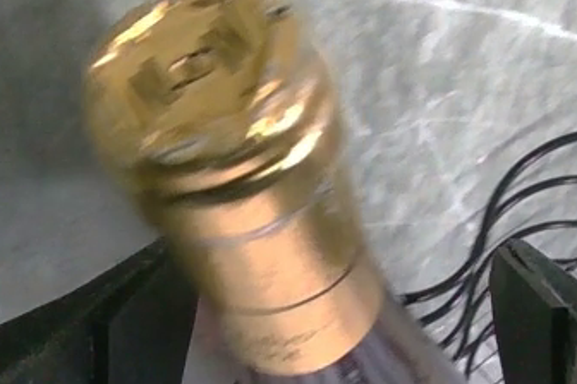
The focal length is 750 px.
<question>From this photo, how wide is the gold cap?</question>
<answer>2.6 cm</answer>
